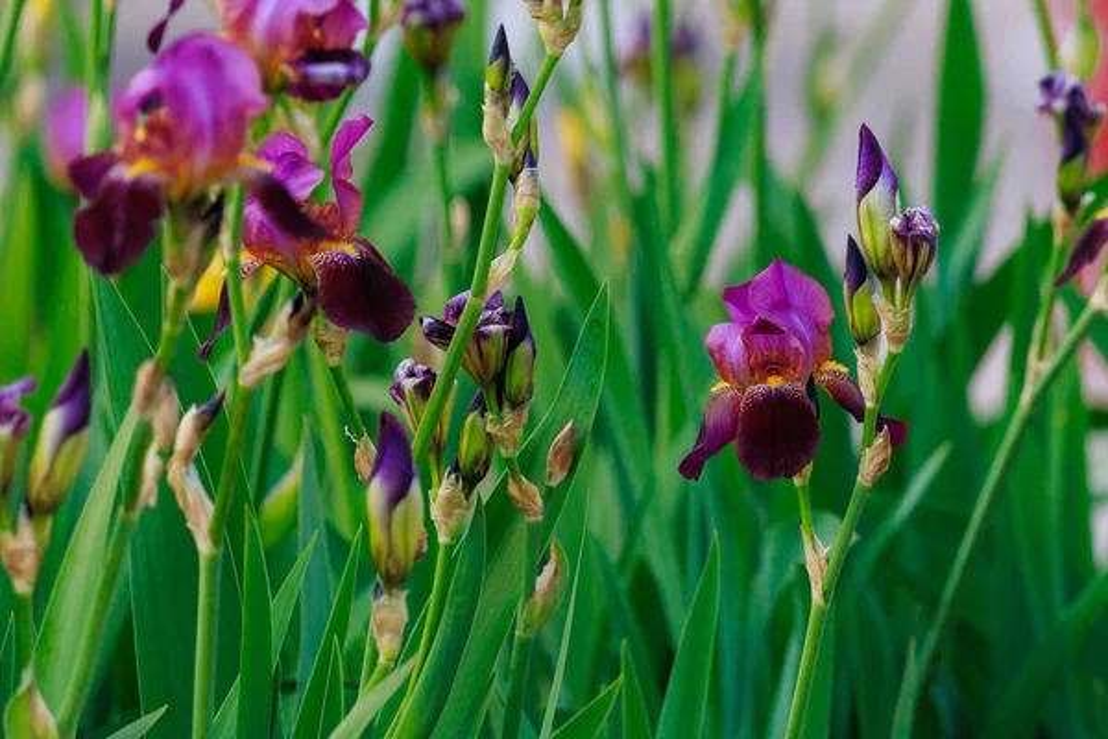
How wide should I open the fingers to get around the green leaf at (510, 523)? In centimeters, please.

3.2 cm

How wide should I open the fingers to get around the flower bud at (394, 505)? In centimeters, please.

2.2 cm

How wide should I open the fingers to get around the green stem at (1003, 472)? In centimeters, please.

0.9 cm

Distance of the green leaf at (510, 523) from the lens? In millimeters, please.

1010 mm

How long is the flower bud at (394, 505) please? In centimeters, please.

7.0 cm

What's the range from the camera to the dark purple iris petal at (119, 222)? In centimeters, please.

75.9 cm

